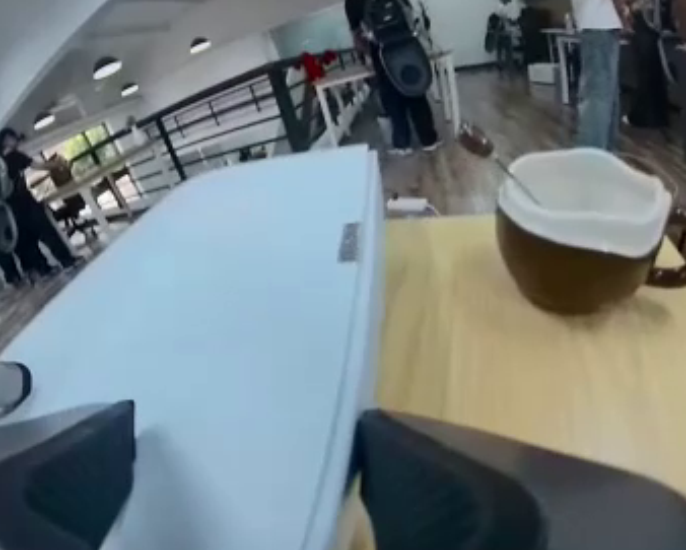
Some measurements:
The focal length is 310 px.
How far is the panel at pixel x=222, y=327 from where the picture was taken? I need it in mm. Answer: 121 millimetres
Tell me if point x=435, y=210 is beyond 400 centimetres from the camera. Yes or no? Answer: no
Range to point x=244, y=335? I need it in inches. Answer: 4.7 inches
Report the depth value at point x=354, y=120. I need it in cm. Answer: 423.9 centimetres
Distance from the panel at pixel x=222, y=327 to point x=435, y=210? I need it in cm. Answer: 182.0 centimetres
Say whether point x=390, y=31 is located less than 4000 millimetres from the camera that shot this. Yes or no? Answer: yes
